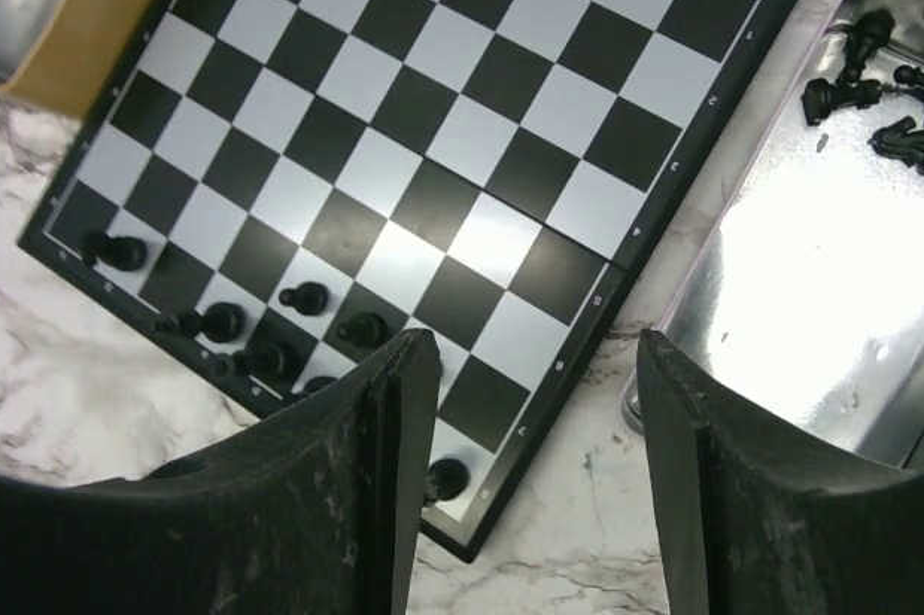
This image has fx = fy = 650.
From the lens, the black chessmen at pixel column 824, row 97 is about 10 inches away.
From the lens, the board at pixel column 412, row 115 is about 12 inches away.
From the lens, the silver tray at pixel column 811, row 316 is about 11 inches away.
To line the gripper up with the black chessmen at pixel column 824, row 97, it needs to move 4 inches to the right.
